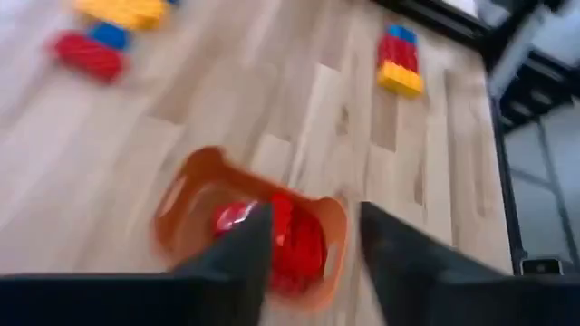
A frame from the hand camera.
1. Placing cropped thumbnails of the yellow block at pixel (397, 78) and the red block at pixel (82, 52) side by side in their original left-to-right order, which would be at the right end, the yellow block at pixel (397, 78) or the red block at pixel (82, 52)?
the yellow block
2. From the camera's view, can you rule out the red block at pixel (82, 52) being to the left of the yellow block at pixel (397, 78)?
no
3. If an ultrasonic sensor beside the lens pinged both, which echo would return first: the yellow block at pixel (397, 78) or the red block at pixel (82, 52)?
the red block
